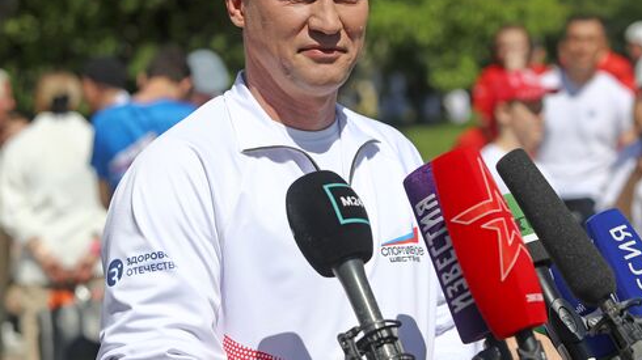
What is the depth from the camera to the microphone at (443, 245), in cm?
259.8
